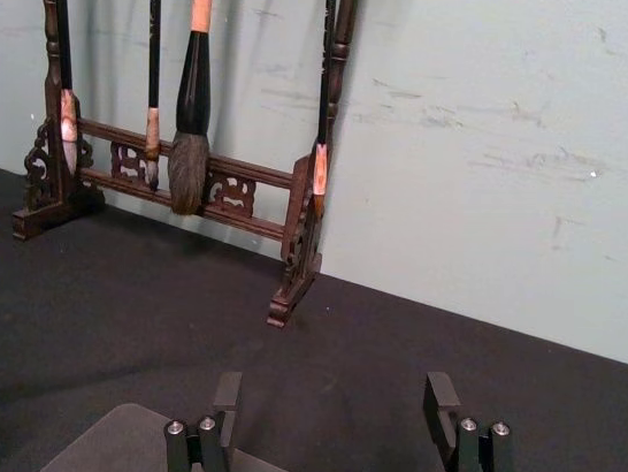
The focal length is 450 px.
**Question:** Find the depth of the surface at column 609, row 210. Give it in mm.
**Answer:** 336 mm.

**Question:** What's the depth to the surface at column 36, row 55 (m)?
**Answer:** 0.476 m.

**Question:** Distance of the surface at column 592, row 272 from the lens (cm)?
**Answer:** 35.5 cm.

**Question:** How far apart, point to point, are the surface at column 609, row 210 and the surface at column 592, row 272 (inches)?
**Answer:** 2.0 in.

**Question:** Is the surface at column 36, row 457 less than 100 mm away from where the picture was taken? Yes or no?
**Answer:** No.

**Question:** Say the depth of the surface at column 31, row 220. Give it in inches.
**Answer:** 16.0 in.

